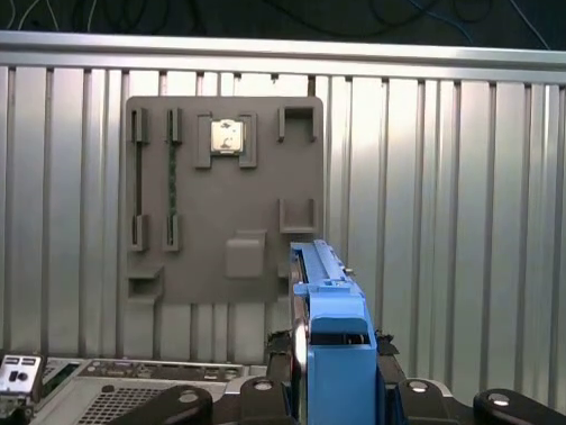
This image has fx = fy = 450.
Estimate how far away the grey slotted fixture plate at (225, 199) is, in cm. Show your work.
True size ≈ 21.4 cm
Edge pixels: (222, 98), (222, 301)
Apparent size = 301 - 98 = 203 px
Depth = focal length * true size / apparent size = 450 * 21.4 / 203 = 47.4 cm
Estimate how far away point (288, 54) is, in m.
0.47
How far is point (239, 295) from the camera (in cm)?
47.1
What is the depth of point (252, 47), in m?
0.47
